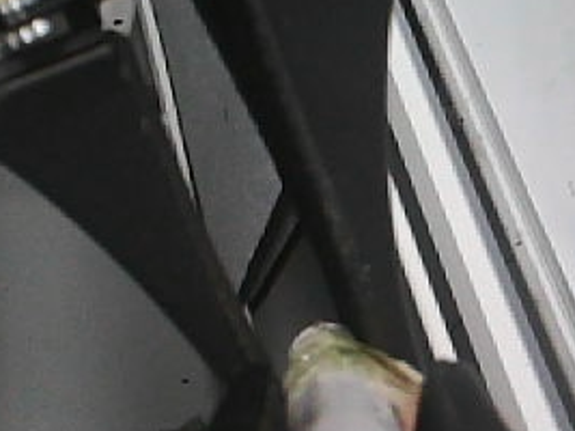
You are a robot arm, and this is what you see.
> Give the depth of the point at 18,313 relative to the camera.
Options: 265.2 centimetres | 124.0 centimetres | 58.0 centimetres | 27.1 centimetres
124.0 centimetres
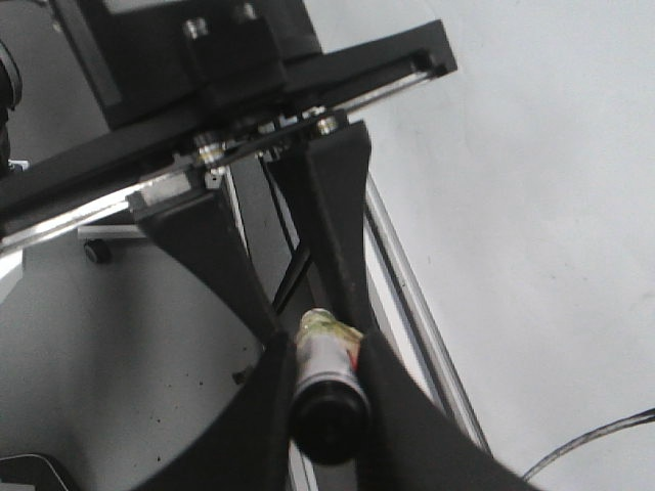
> Give the depth of the point at 526,398 relative to the camera.
Options: 14.2 centimetres | 30.5 centimetres
30.5 centimetres
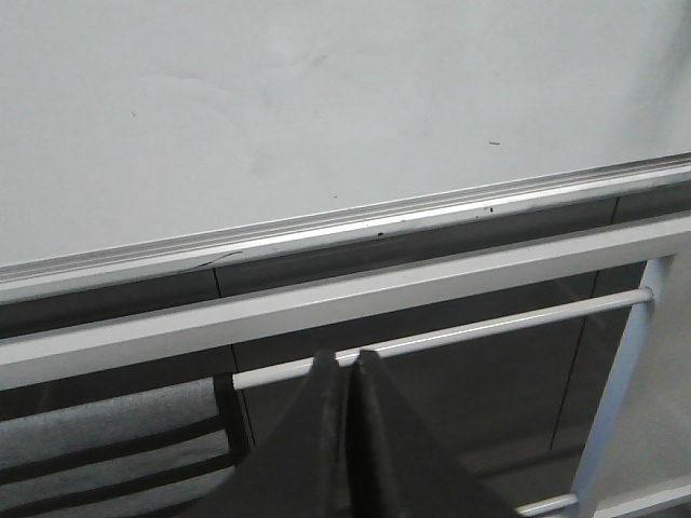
> Give the depth of the point at 232,356 relative to the camera.
Options: 21.9 centimetres | 14.6 centimetres | 32.8 centimetres | 49.2 centimetres
32.8 centimetres
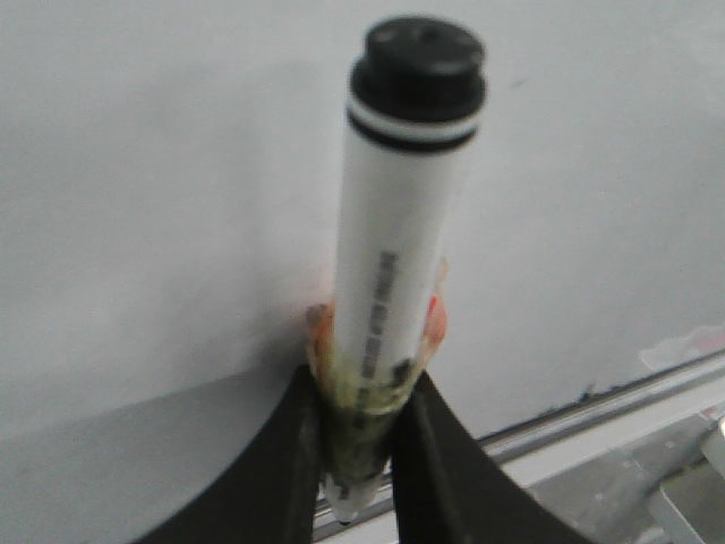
> Give the depth of the point at 182,232 relative to the camera.
Options: 9.4 centimetres | 13.5 centimetres
9.4 centimetres
